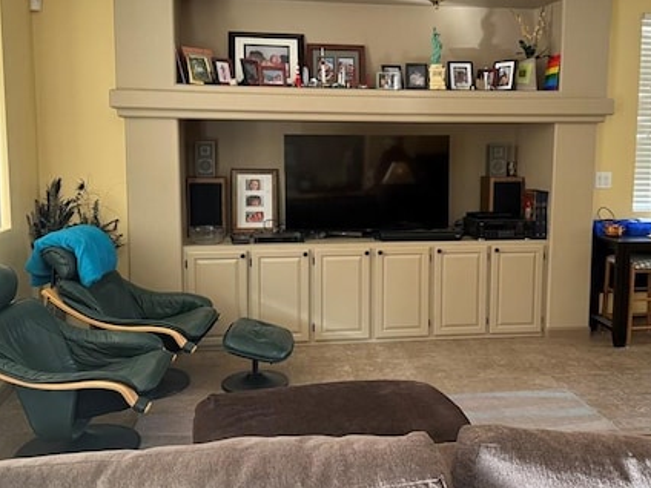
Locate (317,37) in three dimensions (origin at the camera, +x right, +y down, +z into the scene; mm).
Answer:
(-62, -1577, 5005)

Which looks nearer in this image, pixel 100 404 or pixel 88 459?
pixel 88 459

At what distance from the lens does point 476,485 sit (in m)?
1.21

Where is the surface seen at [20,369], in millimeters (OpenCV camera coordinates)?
(-1282, 526, 2899)

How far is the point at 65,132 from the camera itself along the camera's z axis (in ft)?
15.1

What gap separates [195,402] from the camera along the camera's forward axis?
387 centimetres

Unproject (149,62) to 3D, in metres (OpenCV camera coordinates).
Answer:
(-1.18, -1.23, 4.51)

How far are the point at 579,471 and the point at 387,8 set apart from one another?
443 centimetres

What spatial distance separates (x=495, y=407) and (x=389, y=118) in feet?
7.04

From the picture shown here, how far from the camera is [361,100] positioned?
4.65 m

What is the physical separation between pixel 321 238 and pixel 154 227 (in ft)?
3.95

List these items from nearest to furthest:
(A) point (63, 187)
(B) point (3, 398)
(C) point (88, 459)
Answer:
(C) point (88, 459), (B) point (3, 398), (A) point (63, 187)

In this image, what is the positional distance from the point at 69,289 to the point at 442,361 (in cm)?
240

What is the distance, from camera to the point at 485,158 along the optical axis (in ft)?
17.7

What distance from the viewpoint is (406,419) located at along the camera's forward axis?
2.47m

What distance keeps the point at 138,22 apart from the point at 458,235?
271 centimetres

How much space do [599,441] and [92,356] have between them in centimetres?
289

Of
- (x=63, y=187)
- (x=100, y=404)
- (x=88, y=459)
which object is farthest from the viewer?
(x=63, y=187)

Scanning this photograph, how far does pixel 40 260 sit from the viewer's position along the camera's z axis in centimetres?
375

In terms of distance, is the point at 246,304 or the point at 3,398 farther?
the point at 246,304

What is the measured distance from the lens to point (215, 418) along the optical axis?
2.51 meters

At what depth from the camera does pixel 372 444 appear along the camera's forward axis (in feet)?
4.13

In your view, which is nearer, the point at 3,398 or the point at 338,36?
the point at 3,398
